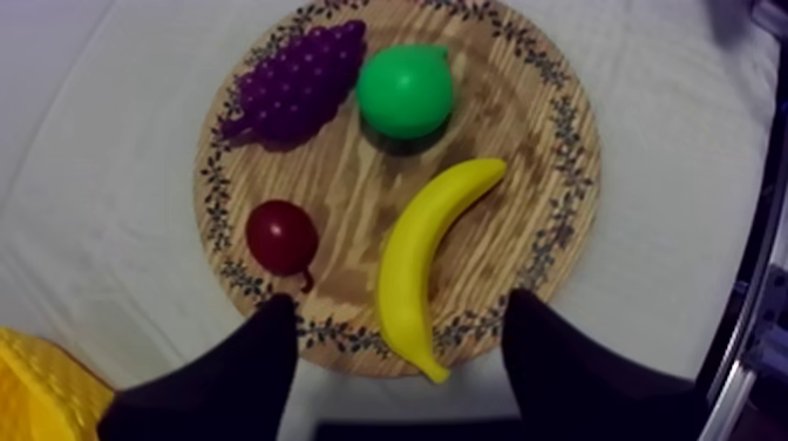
The physical width of the pear comes out to seven centimetres.
In this image, the depth of the pear is roughly thirty centimetres.
